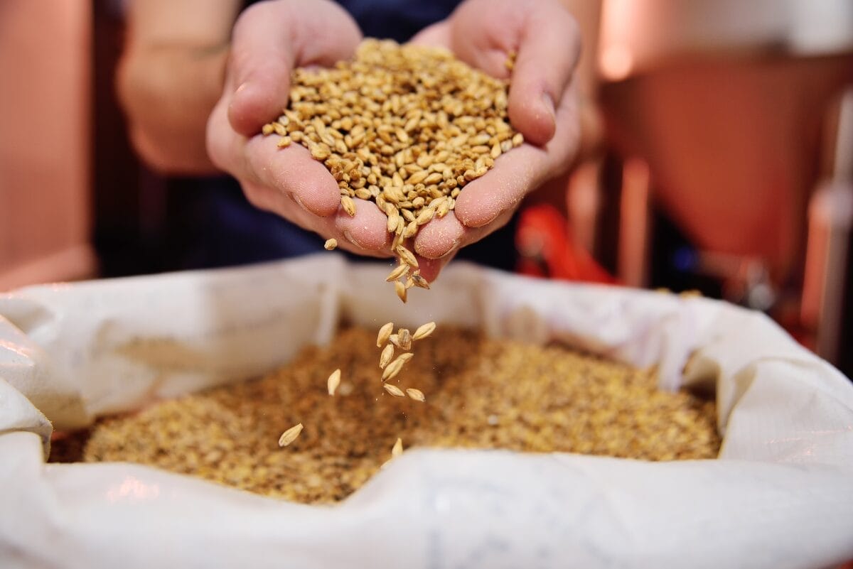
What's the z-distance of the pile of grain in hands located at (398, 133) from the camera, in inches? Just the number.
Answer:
15
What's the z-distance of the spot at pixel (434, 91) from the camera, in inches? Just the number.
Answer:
16
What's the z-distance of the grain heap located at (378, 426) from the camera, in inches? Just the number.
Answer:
16
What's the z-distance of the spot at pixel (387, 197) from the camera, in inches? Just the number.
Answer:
14
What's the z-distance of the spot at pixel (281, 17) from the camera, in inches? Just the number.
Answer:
16
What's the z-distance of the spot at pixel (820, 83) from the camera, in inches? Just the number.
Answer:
22
